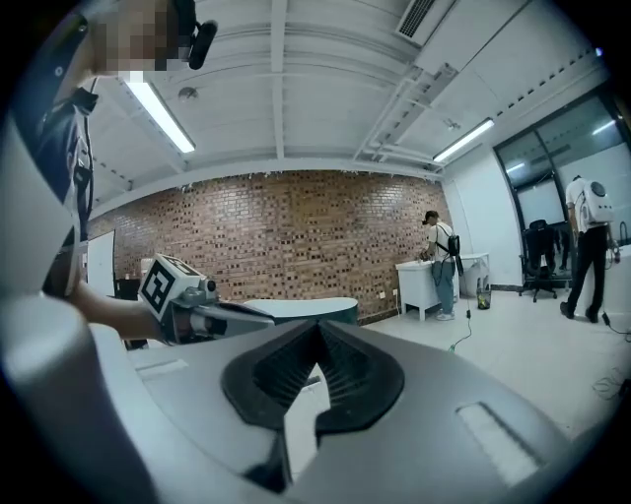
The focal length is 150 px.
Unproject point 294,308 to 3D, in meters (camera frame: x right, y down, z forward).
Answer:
(-0.299, 0.753, 1.692)

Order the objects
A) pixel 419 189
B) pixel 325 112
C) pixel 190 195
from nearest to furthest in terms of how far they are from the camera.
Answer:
pixel 325 112, pixel 190 195, pixel 419 189

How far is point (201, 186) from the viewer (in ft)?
5.80

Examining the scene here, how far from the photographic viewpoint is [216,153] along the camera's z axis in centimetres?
180.9

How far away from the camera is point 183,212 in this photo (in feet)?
5.51

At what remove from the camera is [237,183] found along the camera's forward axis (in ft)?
6.16

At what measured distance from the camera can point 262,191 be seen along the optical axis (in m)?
1.94

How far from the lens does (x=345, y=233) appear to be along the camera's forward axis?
2.08m

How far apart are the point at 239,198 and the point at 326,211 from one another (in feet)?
4.06

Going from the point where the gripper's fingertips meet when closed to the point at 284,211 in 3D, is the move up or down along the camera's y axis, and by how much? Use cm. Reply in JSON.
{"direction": "up", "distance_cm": 52.1}

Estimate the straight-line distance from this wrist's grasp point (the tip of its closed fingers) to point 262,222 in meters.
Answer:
1.96

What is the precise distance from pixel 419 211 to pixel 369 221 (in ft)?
3.78

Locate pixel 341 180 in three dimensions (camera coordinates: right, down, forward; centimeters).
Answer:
(34.3, -100.5, 218.4)

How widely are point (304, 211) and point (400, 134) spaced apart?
72.30 inches

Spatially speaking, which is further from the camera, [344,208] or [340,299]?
[344,208]

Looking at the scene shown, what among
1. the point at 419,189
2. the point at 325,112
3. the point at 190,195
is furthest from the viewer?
the point at 419,189

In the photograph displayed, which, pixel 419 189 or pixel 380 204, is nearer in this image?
pixel 380 204

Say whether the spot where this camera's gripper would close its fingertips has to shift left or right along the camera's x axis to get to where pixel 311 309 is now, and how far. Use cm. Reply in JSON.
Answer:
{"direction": "left", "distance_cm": 8.4}

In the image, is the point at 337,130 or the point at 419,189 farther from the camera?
the point at 419,189

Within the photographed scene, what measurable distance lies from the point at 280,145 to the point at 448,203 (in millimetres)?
3480

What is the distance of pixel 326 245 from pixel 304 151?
1590 millimetres

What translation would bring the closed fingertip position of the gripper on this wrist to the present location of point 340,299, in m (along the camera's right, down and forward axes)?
(0.276, 0.632, 1.711)

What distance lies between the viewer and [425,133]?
1793mm

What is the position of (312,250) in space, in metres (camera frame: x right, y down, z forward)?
(-0.096, 0.063, 1.965)

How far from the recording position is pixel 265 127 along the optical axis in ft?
5.34

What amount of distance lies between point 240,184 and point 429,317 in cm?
326.8

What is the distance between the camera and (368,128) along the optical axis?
1803mm
